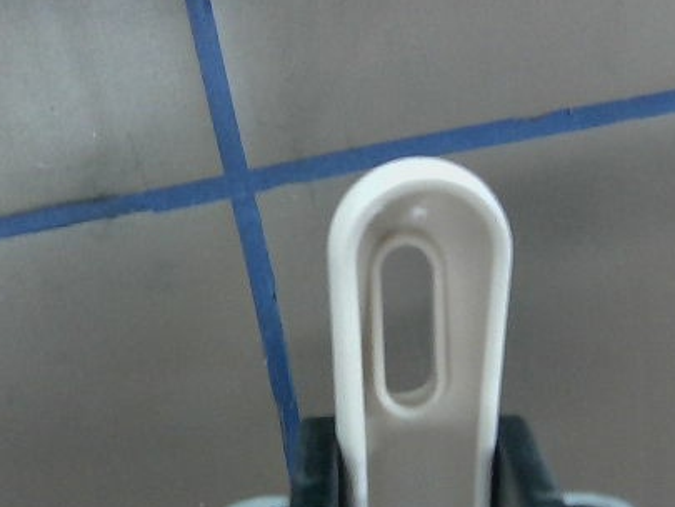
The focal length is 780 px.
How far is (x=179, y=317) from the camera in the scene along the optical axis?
338 mm

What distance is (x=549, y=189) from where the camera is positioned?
34.0 cm

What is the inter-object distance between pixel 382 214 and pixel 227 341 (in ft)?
0.709

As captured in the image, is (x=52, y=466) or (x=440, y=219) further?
(x=52, y=466)

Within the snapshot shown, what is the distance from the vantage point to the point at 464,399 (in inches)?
5.83

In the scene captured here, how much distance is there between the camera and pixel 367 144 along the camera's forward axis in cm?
33.1

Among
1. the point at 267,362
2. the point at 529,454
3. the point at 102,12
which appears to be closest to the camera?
the point at 529,454

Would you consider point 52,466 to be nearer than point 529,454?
No

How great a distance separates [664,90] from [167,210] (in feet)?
0.723

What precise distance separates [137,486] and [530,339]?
7.44 inches

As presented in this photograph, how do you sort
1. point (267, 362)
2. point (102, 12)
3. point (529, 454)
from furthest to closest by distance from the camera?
point (267, 362)
point (102, 12)
point (529, 454)

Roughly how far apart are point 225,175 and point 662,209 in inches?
7.62

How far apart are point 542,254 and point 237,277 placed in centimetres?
13.5

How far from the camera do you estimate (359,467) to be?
0.465 feet

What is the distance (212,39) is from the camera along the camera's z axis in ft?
1.046

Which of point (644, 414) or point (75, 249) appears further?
point (644, 414)

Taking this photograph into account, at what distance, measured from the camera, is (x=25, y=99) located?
0.318 m

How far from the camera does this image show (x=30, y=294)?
13.07 inches

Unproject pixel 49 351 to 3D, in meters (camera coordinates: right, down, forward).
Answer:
(-0.123, 0.042, 0.337)

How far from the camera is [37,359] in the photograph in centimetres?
33.7

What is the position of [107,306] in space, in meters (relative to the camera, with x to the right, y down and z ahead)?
(-0.098, 0.022, 0.335)

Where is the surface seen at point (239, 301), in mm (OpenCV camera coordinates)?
(-43, 21, 339)

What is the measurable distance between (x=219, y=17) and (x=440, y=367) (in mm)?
215
